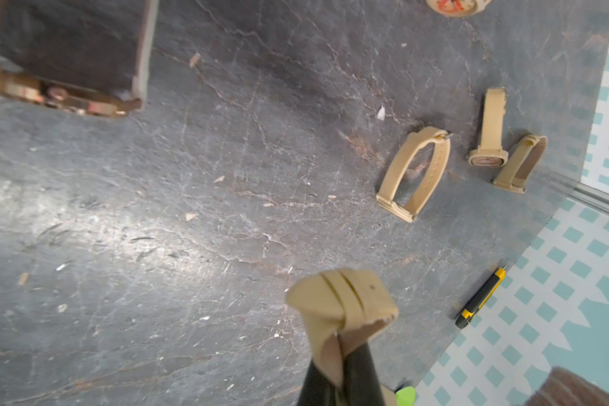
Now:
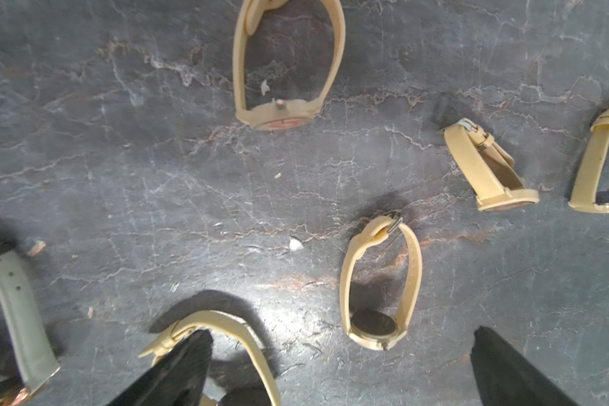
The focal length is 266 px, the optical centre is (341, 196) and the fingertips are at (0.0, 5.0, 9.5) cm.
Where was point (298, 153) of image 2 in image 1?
[423, 37]
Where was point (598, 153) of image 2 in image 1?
[521, 156]
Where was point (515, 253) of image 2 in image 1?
[459, 199]
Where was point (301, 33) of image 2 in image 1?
out of view
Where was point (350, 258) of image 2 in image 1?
[414, 146]
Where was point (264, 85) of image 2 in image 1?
out of view
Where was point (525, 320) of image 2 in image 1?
[439, 248]
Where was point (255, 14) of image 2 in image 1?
out of view
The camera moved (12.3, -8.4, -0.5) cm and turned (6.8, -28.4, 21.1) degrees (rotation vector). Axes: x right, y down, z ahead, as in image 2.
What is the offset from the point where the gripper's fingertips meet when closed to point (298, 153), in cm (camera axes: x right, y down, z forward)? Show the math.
In image 1: (423, 37)
Lens distortion: small
Corrected for the turn = (423, 37) rotated by (-6.8, 28.4, -21.1) degrees = (511, -5)
Parallax in x = 511 − 298 = 213 px
Pixels from centre = 511 − 341 = 170 px
Depth = (focal length × move right − pixels from centre × move ahead) / parallax = (266 × 12.3 − 170 × (-0.5)) / 213 = (3271.8 − (-85)) / 213 = 3356.8 / 213 = 15.8 cm
Right of the camera ≈ -2.5 cm
Down from the camera ≈ -2.4 cm
Offset = (right, down, depth) − fingertips = (-2.5, -2.4, 15.8) − (0.0, 5.0, 9.5) = (-2.5, -7.4, 6.3) cm
Is that point where the fingertips would close? no
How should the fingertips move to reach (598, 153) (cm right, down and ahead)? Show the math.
In image 1: (521, 156)
Lens distortion: small
Corrected for the turn = (521, 156) rotated by (-6.8, 28.4, -21.1) degrees = (776, 34)
Parallax in x = 776 − 598 = 178 px
Pixels from centre = 776 − 341 = 435 px
Depth = (focal length × move right − pixels from centre × move ahead) / parallax = (266 × 12.3 − 435 × (-0.5)) / 178 = (3271.8 − (-217.5)) / 178 = 3489.3 / 178 = 19.6 cm
Right of the camera ≈ 19.0 cm
Down from the camera ≈ -2.9 cm
Offset = (right, down, depth) − fingertips = (19.0, -2.9, 19.6) − (0.0, 5.0, 9.5) = (19.0, -7.9, 10.1) cm
Is that point where the fingertips would close? no
